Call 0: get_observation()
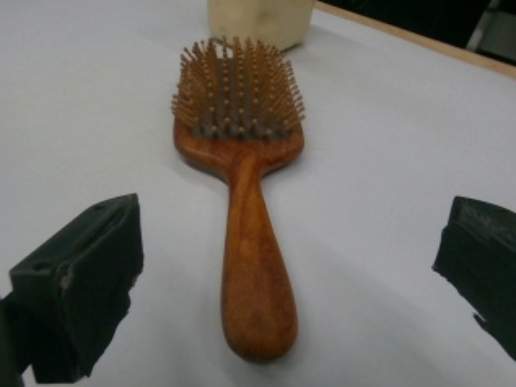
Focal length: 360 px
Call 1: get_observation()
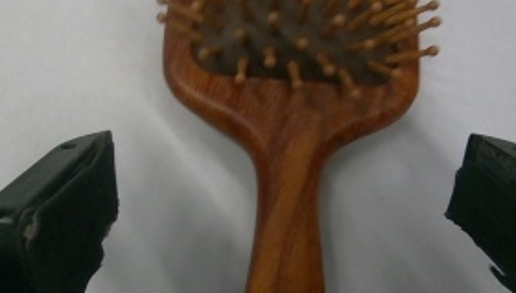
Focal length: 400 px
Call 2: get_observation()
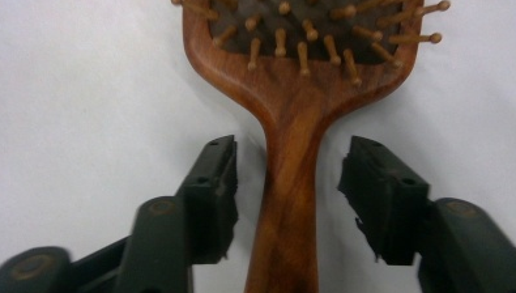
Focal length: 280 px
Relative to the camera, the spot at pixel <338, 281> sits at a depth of 0.12 meters.
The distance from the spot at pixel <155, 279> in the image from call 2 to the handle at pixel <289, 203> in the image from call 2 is 0.04 meters.
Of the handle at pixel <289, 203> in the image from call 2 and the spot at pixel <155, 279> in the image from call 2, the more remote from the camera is the handle at pixel <289, 203> in the image from call 2.
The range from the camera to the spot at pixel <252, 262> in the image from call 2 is 0.09 meters.
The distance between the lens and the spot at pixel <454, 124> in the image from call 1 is 0.14 meters.
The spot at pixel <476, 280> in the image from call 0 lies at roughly 0.08 meters from the camera.
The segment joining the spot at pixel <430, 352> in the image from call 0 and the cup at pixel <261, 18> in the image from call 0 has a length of 0.28 meters.
